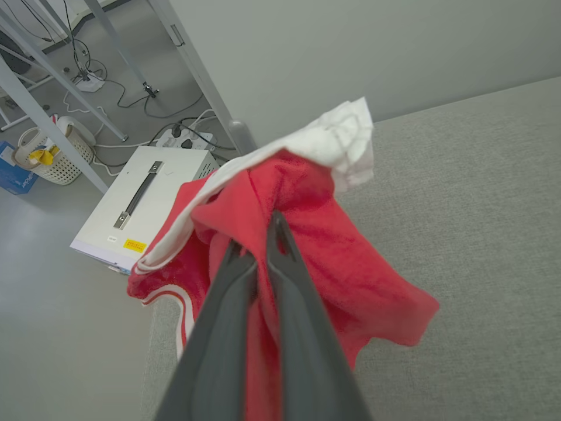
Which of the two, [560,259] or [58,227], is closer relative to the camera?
[560,259]

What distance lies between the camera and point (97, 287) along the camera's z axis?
74.6 centimetres

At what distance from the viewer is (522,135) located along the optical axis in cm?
26.1

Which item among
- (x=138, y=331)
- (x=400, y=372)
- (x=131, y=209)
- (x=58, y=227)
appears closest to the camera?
(x=400, y=372)

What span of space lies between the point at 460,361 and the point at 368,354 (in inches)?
2.20

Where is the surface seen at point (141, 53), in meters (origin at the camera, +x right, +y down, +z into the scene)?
(-0.700, -0.797, 1.344)

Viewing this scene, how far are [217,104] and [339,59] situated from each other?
0.733 ft

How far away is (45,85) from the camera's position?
151.3 cm

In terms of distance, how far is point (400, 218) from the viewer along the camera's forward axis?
249mm

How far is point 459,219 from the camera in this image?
0.235 m

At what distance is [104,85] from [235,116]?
113.2 centimetres

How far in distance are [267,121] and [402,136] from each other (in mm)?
313

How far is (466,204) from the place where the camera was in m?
0.241

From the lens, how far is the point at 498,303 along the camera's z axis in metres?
0.200

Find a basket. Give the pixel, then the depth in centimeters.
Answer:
(52, 158), 84.1 centimeters

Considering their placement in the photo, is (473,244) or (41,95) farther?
(41,95)

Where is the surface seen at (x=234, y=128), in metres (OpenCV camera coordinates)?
(-0.092, -0.163, 0.557)

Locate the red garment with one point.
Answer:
(310, 234)

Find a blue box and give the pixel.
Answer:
(4, 169)

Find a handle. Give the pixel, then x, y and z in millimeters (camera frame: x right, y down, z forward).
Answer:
(142, 192), at (-311, -41, 613)

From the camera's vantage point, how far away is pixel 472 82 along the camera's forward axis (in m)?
0.495
